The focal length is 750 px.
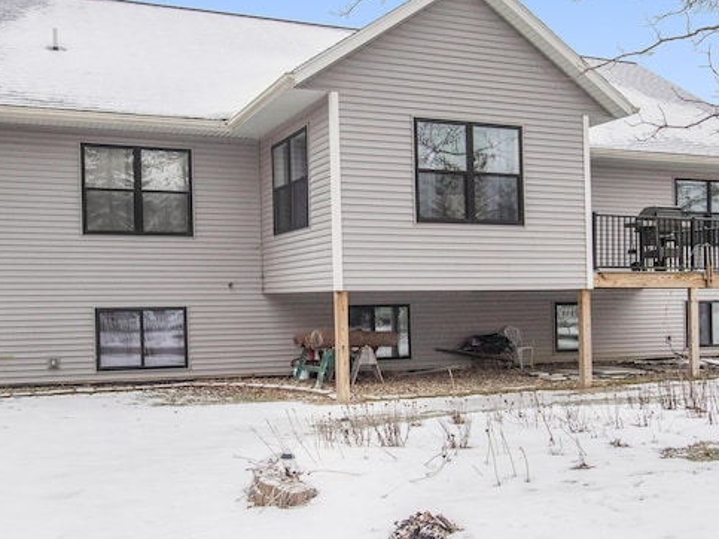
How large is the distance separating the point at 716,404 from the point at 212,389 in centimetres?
729

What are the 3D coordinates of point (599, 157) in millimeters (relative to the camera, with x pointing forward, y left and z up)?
(14827, -4713, 2210)

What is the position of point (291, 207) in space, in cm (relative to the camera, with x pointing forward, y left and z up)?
(1223, 111, 100)

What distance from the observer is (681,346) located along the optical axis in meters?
16.4

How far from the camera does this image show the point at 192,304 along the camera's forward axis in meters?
12.9

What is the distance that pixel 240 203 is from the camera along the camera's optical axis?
1332cm

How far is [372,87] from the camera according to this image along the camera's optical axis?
35.6 ft

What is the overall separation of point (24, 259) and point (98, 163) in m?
1.96

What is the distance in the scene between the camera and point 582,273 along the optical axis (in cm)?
1217

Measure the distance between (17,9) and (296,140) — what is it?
23.5 feet

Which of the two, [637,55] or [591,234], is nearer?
[637,55]

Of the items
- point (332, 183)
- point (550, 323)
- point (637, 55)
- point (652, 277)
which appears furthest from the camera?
point (550, 323)

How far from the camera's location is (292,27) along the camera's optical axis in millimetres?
17336

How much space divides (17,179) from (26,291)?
1773 millimetres

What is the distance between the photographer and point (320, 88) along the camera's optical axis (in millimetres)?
10517

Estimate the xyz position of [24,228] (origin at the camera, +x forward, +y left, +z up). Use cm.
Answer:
(1201, 533, 65)

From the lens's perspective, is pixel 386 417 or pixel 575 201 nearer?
pixel 386 417

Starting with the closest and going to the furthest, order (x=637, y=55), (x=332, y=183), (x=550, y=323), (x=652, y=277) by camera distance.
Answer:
(x=637, y=55), (x=332, y=183), (x=652, y=277), (x=550, y=323)

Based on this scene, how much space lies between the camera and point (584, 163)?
12.2 meters

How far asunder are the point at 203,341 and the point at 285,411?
12.9ft

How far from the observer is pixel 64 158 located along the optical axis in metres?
12.2

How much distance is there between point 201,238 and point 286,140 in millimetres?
2341

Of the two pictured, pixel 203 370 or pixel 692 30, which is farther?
pixel 203 370
